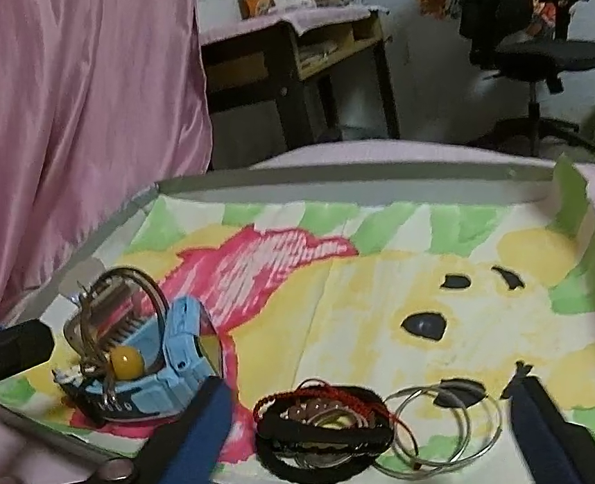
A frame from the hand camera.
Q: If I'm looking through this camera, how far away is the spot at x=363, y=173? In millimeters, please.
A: around 328 millimeters
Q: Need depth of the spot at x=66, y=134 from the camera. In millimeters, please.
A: around 683 millimeters
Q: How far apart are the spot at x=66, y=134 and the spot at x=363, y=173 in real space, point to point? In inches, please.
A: around 24.2 inches
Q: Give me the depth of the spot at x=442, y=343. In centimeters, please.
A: around 19.4 centimeters
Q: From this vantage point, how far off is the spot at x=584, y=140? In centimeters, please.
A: around 137.8 centimeters
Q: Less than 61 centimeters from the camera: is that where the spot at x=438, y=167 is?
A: yes
